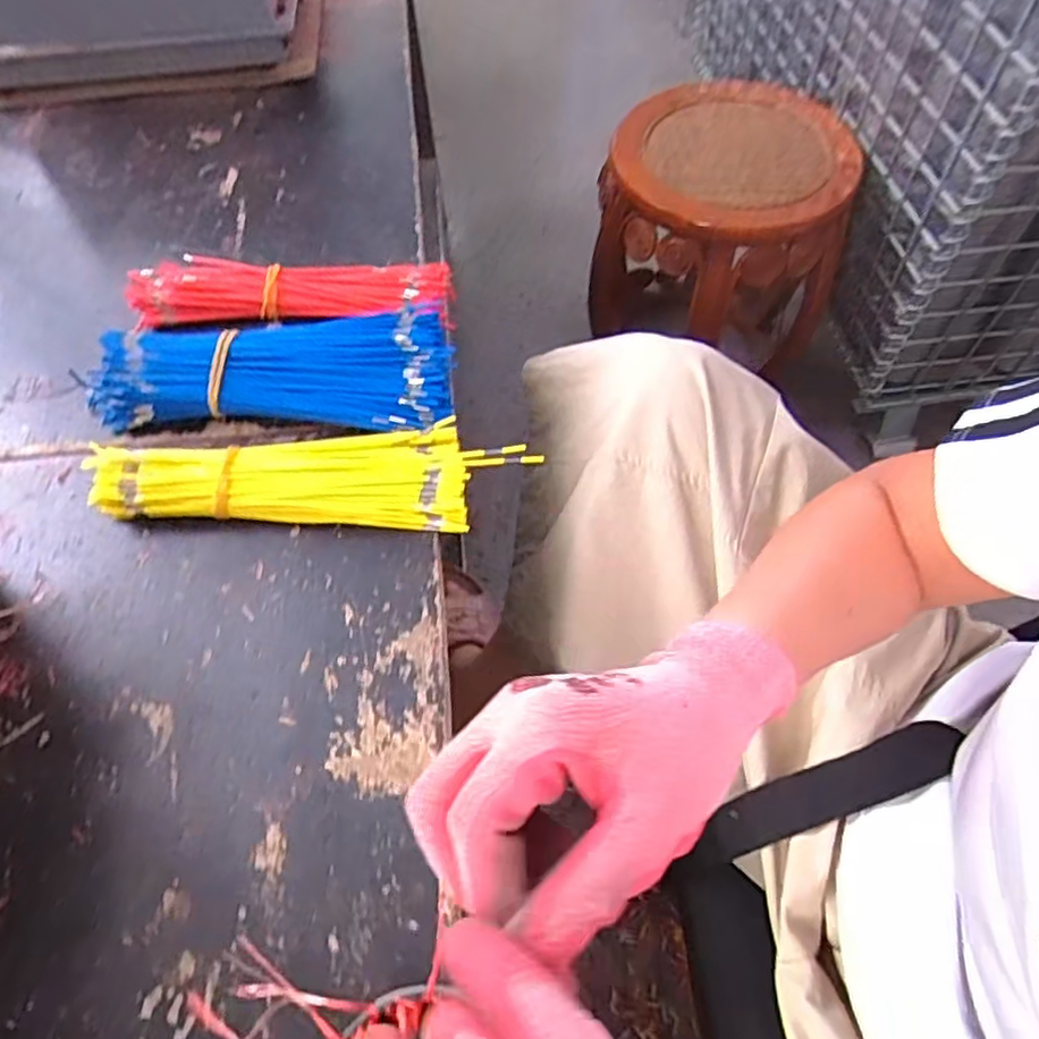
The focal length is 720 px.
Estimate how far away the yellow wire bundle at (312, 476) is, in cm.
47.2
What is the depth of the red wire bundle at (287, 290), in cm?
55.8
